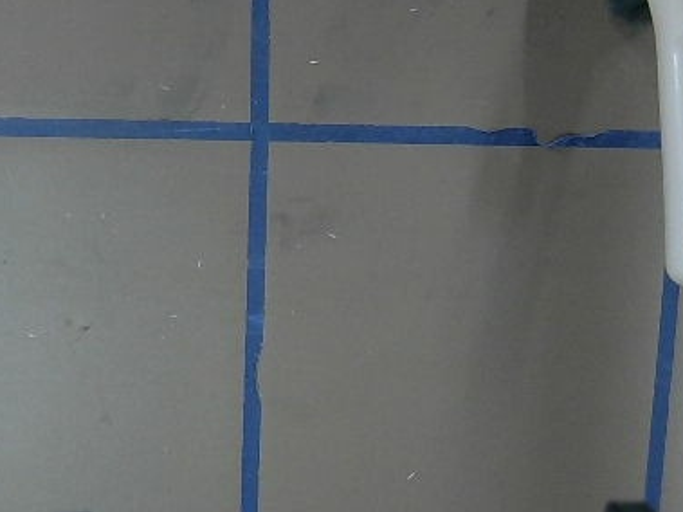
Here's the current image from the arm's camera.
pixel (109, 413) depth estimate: 46.2 centimetres
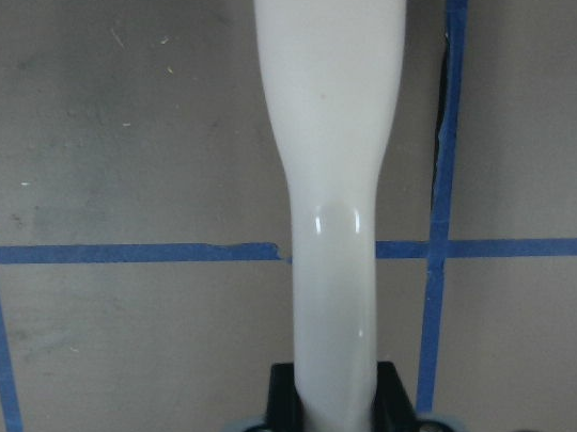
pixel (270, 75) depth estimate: 12.8 centimetres
